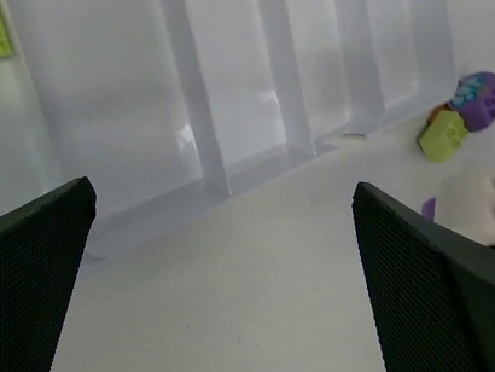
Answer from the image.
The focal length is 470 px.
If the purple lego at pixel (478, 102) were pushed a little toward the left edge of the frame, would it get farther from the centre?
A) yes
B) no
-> B) no
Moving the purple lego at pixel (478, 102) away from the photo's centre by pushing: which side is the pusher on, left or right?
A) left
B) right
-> A) left
